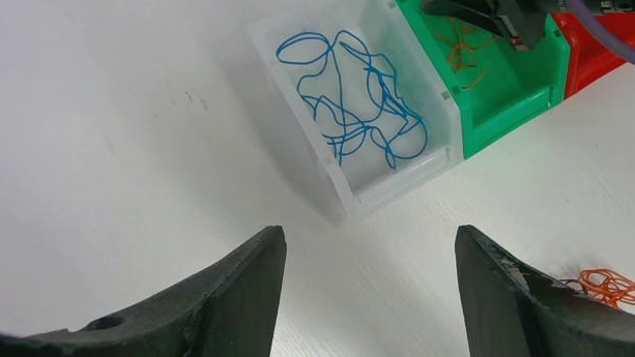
Is the adjoining green plastic bin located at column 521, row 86 rightward of where the gripper currently is? Return a boolean.
True
How far must I push the gripper forward so the fingertips line up with the adjoining green plastic bin?
Roughly 28.4cm.
